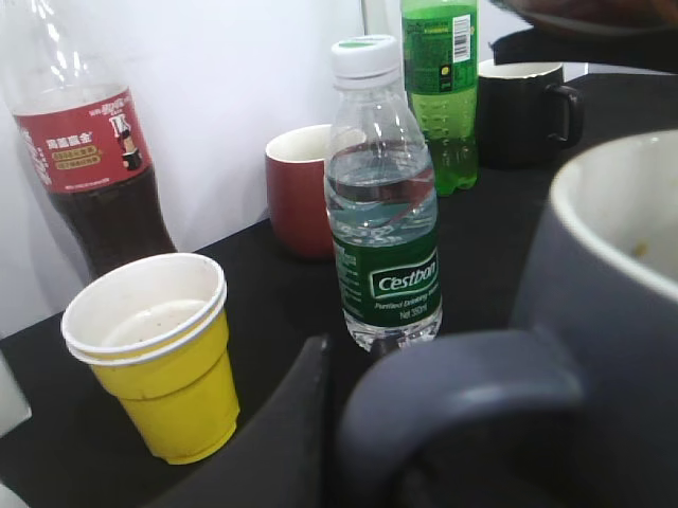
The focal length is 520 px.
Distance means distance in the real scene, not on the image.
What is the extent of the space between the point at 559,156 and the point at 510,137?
2.17 inches

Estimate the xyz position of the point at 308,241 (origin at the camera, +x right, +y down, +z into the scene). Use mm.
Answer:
(-22, 4, 378)

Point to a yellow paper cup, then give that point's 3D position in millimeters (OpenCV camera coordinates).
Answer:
[160,361], at (-72, 50, 212)

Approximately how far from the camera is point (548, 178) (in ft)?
1.502

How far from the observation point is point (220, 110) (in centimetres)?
41.2

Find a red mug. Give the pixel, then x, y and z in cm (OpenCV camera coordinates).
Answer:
(298,191), at (-2.9, -3.2, 36.3)

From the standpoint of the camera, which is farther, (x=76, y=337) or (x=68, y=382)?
(x=68, y=382)

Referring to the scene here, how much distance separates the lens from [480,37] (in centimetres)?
57.3

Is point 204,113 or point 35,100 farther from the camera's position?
point 204,113

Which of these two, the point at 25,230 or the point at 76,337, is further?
the point at 25,230

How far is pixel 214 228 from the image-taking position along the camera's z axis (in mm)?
438

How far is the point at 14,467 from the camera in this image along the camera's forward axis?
0.859ft

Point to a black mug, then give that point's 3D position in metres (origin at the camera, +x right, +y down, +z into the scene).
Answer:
(524, 106), at (0.164, -0.115, 0.463)

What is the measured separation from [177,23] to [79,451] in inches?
11.06

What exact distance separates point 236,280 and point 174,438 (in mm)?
153

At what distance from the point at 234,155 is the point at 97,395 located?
0.696 ft

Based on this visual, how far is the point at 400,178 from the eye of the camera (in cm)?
24.6

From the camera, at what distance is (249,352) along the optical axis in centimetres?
31.1

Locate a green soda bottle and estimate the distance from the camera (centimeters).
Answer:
[440, 86], 41.6 centimeters

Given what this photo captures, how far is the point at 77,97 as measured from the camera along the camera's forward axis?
0.269 metres

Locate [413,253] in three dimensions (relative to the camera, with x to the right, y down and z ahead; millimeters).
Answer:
(38, 9, 262)
